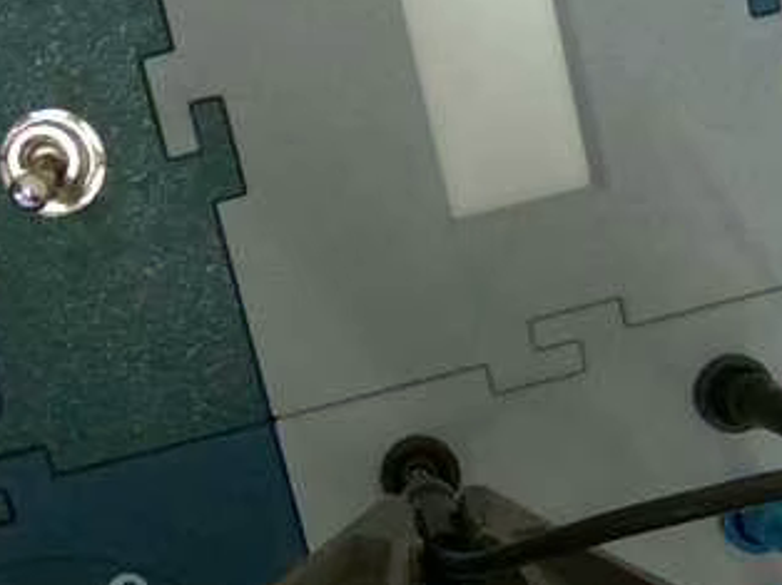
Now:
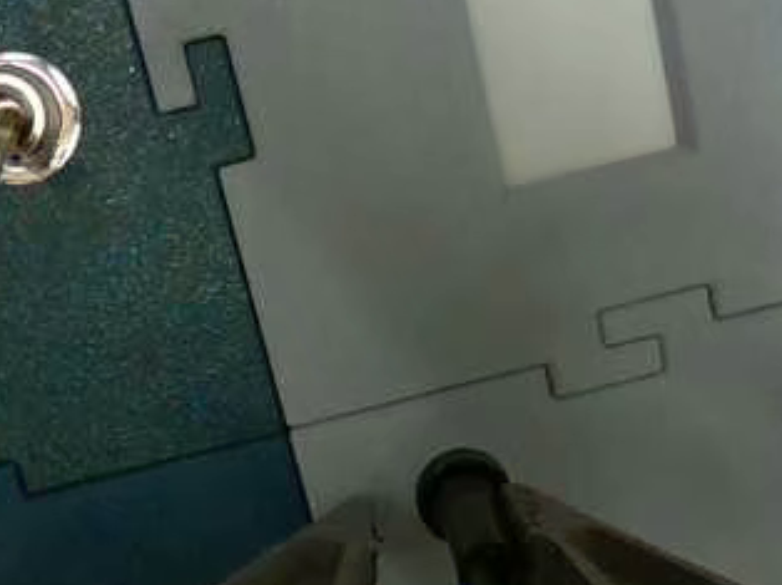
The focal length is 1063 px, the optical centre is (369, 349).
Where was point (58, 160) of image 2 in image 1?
[87, 196]
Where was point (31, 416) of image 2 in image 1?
[59, 408]
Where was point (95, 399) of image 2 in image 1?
[114, 393]
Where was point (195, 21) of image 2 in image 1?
[199, 84]
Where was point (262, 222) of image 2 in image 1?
[253, 247]
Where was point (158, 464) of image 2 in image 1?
[165, 448]
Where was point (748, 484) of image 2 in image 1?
[658, 465]
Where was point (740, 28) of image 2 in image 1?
[639, 90]
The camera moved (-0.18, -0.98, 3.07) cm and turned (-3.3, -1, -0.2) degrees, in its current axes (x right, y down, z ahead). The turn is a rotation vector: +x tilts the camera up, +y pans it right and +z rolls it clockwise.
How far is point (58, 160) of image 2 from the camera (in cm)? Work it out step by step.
Same point in image 1: (87, 196)
Lens distortion: small
With the camera's turn undone = (87, 196) rotated by (3.3, 1, 0.2) degrees = (105, 133)
Parallax in x = 105 - 58 = 47 px
Pixels from centre = 105 - 369 = -264 px
Depth = (focal length * move right - pixels from centre * move ahead) / parallax = (1063 * (-0.18) - (-264) * 3.07) / 47 = (-191.34 - (-810.48)) / 47 = 619.14 / 47 = 13.2 cm
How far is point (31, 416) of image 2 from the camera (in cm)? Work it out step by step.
Same point in image 1: (59, 408)
Lens distortion: small
With the camera's turn undone = (59, 408) rotated by (3.3, 1, 0.2) degrees = (79, 346)
Parallax in y = 346 - 416 = -70 px
Pixels from centre = 346 - 349 = -3 px
Depth = (focal length * move down - pixels from centre * move ahead) / parallax = (1063 * (-0.98) - (-3) * 3.07) / (-70) = (-1041.74 - (-9.21)) / (-70) = -1032.53 / (-70) = 14.8 cm
